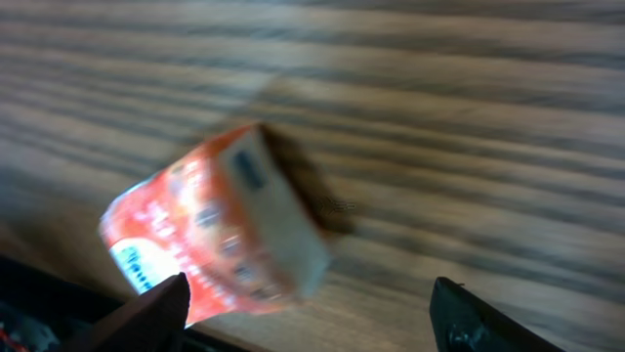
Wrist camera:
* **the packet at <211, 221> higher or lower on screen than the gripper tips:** Higher.
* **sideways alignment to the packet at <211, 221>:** 0.028 m left.
